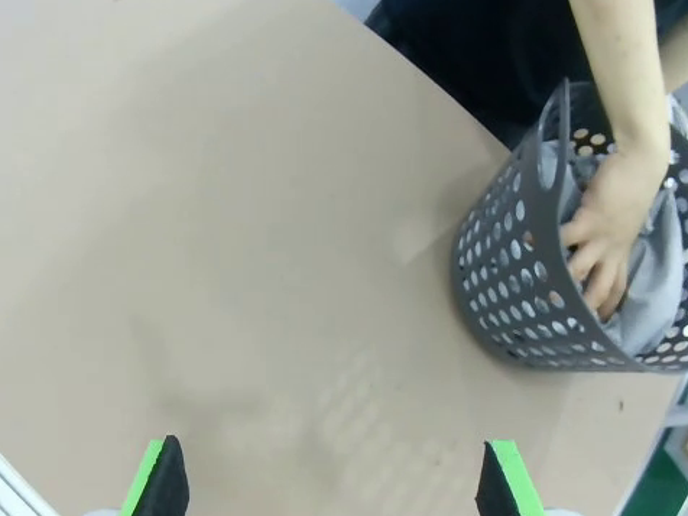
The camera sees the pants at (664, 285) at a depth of 16.6 in.
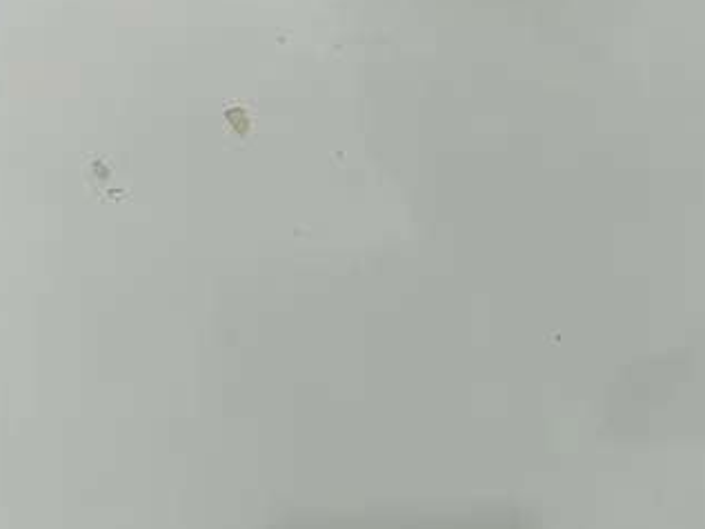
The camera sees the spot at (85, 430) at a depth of 10.7 in.
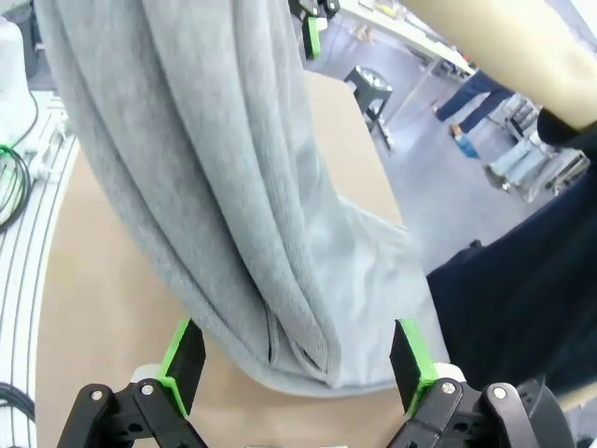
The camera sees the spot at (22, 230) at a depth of 18.1 in.
